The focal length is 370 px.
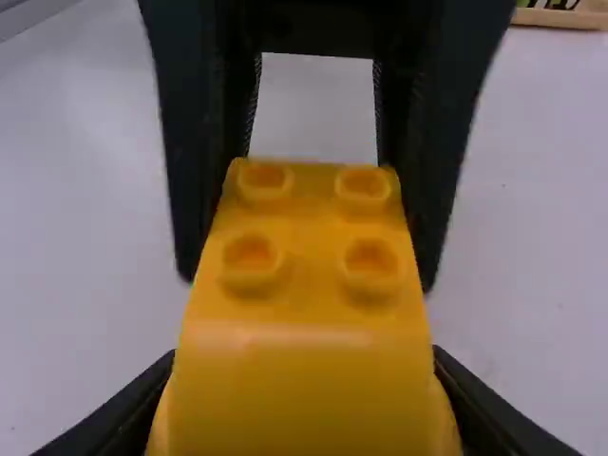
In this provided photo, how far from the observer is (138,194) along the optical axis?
159 mm

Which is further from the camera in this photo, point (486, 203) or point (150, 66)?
point (150, 66)

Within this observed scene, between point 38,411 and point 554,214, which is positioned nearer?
point 38,411

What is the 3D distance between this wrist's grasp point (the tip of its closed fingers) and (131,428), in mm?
46

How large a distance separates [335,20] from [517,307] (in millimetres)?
106

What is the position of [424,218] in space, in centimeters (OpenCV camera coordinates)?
(2.0, -0.2, 6.2)

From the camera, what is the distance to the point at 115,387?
102 mm

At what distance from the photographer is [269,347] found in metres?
0.051

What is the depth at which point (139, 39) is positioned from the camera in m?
0.288

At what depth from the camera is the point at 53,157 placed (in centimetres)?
17.6

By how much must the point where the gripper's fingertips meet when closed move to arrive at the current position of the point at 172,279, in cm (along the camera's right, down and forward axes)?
(-4.6, -1.9, 3.3)

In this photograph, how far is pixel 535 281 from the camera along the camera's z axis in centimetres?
13.1

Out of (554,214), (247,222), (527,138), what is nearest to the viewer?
(247,222)

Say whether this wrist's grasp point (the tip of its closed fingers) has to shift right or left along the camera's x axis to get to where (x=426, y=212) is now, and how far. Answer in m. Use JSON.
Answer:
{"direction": "right", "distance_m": 0.019}

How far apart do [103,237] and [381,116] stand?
11.1 centimetres

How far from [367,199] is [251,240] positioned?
0.021 metres

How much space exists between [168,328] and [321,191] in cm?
7.5

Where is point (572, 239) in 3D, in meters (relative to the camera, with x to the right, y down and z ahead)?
(0.106, 0.003, 0.147)

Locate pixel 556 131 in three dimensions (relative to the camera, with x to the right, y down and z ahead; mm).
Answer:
(140, -56, 206)

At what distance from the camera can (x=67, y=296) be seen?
0.122 meters

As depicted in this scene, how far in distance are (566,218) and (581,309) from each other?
0.159ft

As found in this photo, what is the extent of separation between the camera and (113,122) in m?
0.200

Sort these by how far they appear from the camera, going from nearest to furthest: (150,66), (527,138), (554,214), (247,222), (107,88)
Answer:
(247,222) < (554,214) < (527,138) < (107,88) < (150,66)

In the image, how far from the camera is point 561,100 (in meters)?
0.234

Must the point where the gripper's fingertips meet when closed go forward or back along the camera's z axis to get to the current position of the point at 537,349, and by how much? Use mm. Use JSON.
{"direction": "forward", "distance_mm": 18}

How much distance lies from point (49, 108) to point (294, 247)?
218 millimetres

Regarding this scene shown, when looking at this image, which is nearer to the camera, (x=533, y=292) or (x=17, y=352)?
(x=17, y=352)
